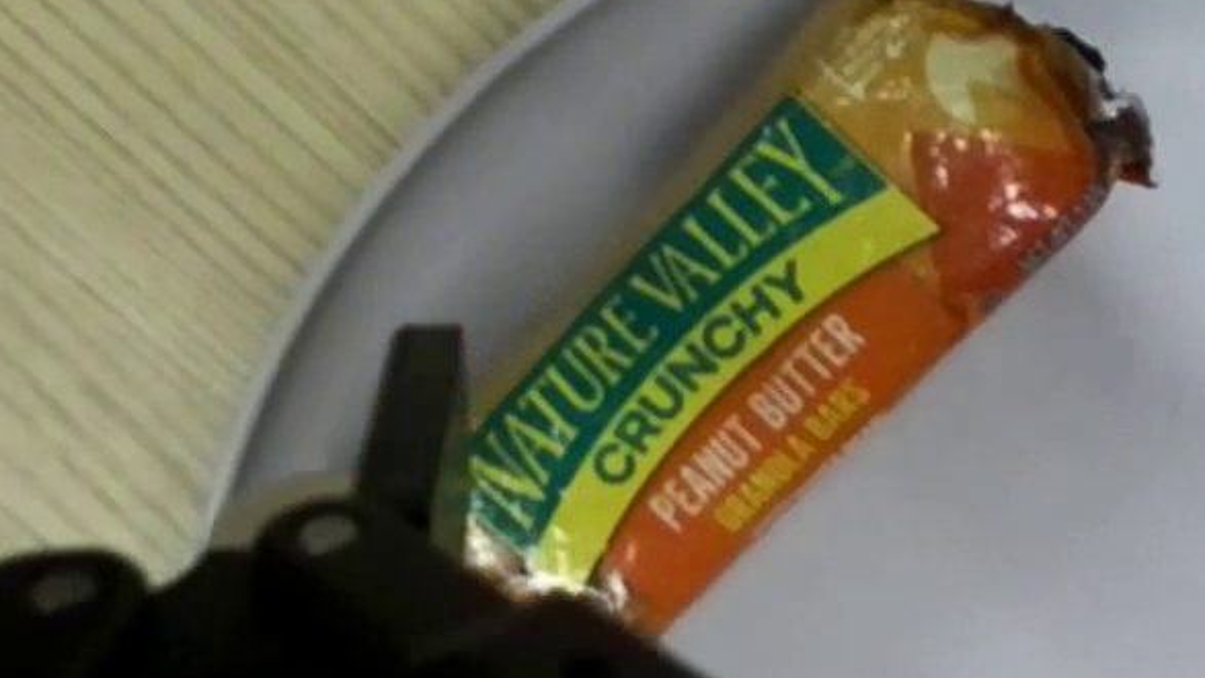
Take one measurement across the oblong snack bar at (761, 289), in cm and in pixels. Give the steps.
Physical size ≈ 3.6 cm
Edge pixels: (668, 211), (895, 401)
Apparent size = sqrt((895 - 668)^2 + (401 - 211)^2) = 296 px
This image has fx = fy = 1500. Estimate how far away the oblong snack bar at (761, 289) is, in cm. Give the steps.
Distance = focal length * physical size / apparent size = 1500 * 3.6 / 296 = 18.2 cm
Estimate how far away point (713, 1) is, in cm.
19.6
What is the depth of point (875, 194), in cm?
18.2
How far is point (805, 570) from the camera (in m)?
0.22
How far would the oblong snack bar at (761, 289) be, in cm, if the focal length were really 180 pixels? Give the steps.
Distance = focal length * physical size / apparent size = 180 * 3.6 / 296 = 2.2 cm
